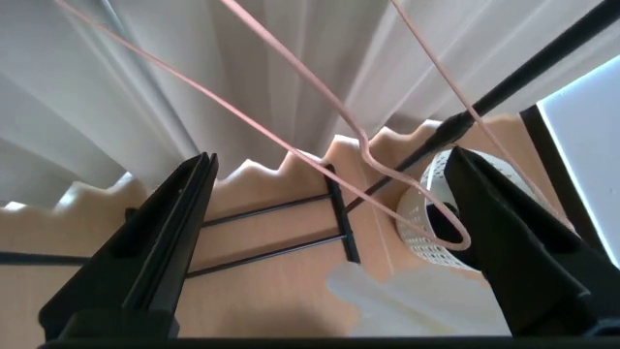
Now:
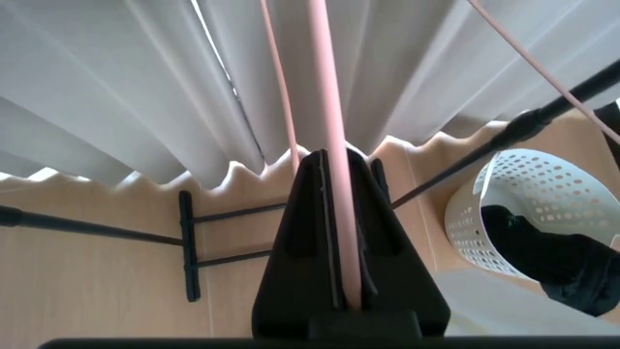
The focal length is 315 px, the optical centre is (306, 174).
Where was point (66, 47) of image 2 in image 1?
out of view
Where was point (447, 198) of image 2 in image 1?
[397, 198]
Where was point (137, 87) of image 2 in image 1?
[65, 101]
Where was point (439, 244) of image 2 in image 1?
[392, 243]
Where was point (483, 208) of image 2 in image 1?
[428, 207]
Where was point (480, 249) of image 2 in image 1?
[429, 245]
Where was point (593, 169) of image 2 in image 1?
[521, 164]
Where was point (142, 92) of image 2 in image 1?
[73, 106]
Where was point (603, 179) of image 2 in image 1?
[529, 173]
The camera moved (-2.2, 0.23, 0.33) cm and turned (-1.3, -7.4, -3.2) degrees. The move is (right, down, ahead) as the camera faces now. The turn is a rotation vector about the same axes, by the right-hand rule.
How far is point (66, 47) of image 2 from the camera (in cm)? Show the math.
In image 1: out of view, so can't triangulate
Depth by eye ≈ 48.3 cm
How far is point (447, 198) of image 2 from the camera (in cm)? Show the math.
In image 1: (397, 198)
Lens distortion: small
Without the rotation = (397, 198) rotated by (1.3, 7.4, 3.2) degrees = (441, 198)
Parallax in x = 441 - 447 = -6 px, too small to triangulate
Depth by eye ≈ 117.9 cm
